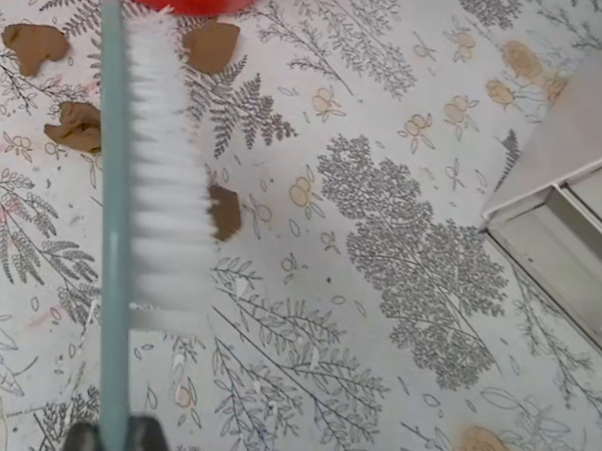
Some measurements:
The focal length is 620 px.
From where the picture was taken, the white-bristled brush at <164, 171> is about 11.6 cm away.
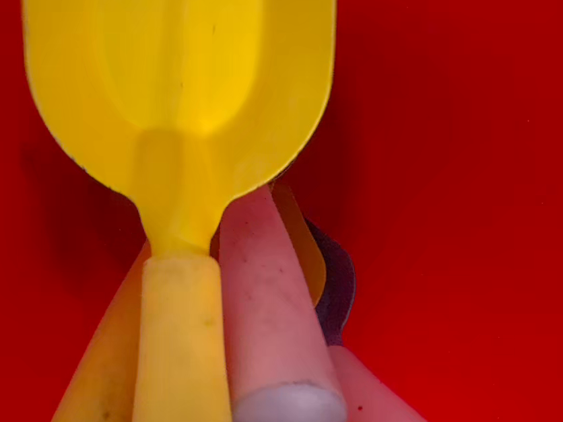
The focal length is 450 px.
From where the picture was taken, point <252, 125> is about 11.5 cm away.
